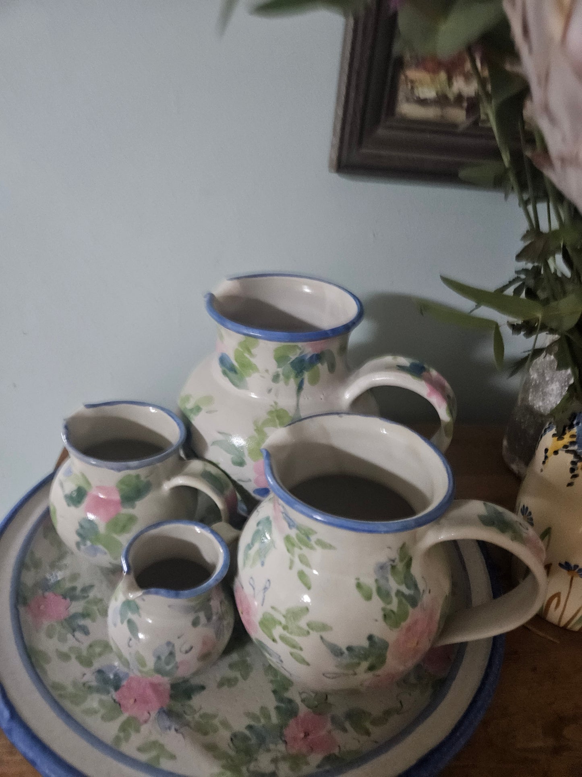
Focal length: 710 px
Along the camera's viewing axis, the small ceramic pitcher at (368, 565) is 14.3in out.
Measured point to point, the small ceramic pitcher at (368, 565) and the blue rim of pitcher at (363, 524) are 1.2in apart.
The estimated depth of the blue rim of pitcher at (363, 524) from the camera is 13.6in.
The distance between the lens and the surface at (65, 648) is 16.9in.
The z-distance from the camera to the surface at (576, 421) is 17.0in.
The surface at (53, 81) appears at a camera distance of 19.4in.
